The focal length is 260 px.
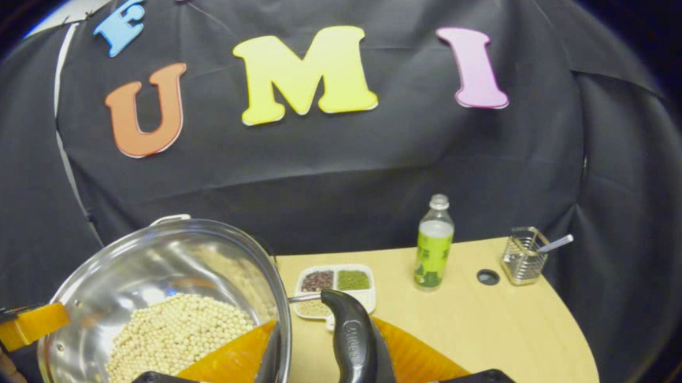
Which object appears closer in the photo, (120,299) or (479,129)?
(120,299)

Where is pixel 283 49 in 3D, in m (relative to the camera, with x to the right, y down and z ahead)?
(-0.141, -0.445, 0.577)

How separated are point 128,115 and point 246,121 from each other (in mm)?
404

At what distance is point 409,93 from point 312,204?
0.44 meters

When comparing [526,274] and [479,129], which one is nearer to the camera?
[526,274]

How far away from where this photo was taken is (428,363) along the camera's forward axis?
7.9 centimetres

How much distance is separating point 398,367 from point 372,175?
0.62 m

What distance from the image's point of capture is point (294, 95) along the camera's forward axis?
62.2cm

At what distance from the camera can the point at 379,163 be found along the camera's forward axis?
0.68 m

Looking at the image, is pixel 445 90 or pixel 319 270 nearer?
pixel 319 270

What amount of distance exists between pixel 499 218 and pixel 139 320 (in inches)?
36.19

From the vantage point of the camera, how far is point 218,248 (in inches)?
7.93

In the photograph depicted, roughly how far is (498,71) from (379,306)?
2.537 feet

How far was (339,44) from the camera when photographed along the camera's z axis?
1.891 ft

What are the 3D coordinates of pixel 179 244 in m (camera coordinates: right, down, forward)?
(-0.162, 0.055, 0.211)

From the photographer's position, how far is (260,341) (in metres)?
0.10

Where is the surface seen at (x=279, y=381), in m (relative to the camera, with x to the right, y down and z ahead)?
(-0.026, 0.097, 0.082)

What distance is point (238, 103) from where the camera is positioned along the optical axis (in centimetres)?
61.4

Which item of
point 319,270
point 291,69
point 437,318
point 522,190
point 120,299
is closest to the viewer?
point 120,299

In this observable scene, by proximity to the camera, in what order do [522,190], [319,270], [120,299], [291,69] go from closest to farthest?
1. [120,299]
2. [319,270]
3. [291,69]
4. [522,190]

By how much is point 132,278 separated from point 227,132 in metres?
0.54

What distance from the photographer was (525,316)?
0.33m

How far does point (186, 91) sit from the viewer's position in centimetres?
57.5
